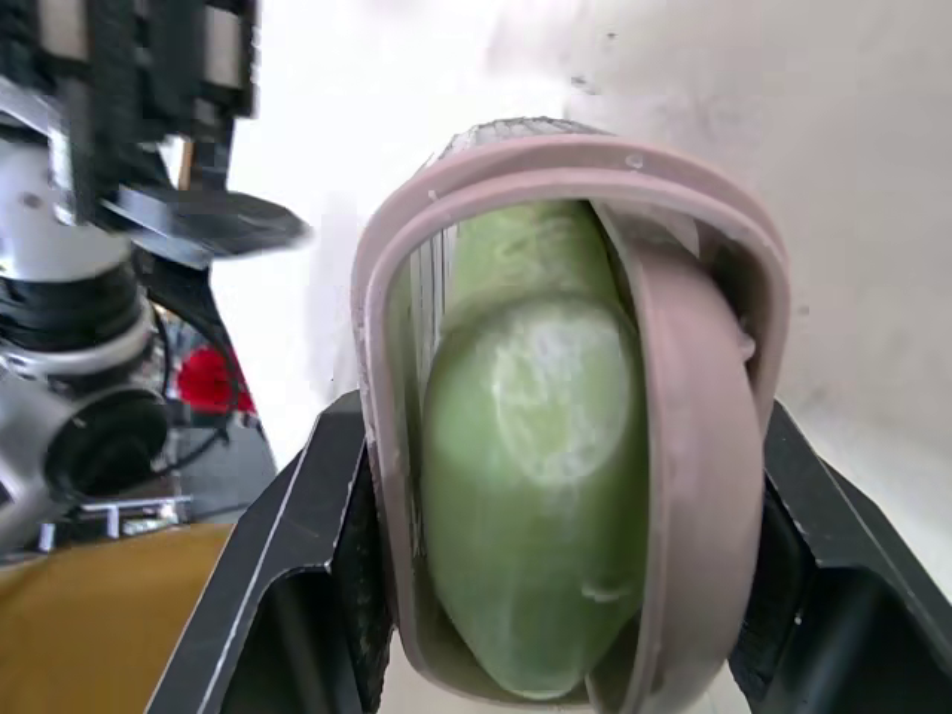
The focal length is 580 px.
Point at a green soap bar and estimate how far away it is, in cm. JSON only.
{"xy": [533, 487], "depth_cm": 5.4}
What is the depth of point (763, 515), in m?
0.065
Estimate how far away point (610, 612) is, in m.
0.060
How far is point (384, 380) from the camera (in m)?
0.060
